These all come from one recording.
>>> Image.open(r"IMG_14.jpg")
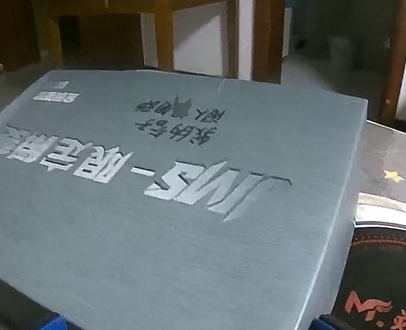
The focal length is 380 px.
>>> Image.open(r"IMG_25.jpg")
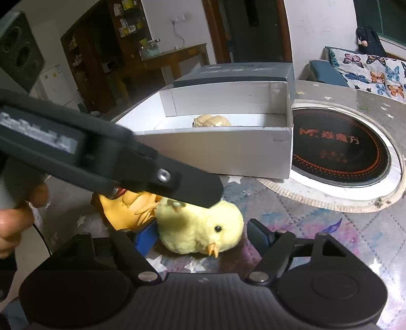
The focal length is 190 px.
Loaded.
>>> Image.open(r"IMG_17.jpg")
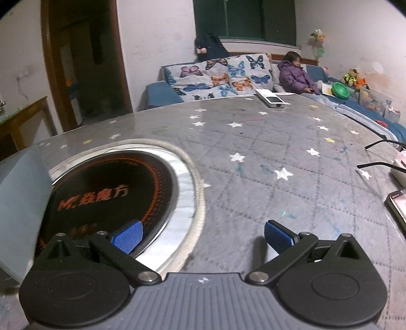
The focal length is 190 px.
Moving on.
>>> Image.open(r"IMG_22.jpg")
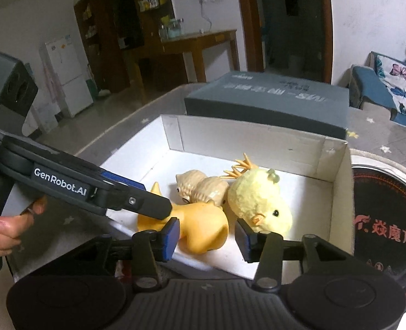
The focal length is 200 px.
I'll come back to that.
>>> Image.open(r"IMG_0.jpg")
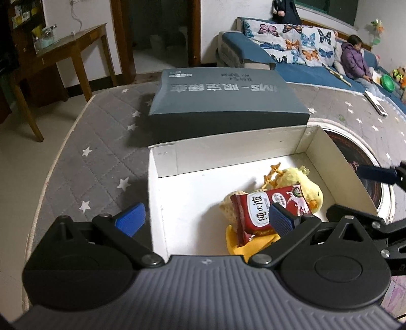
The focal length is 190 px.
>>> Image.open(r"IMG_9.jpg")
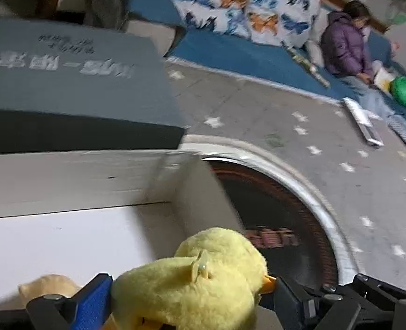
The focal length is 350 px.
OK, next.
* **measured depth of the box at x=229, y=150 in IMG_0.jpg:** 27.3 centimeters
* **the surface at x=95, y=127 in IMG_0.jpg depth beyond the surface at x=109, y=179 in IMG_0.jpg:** 8.7 centimeters
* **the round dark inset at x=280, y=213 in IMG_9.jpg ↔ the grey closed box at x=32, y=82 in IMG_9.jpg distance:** 30.1 centimeters
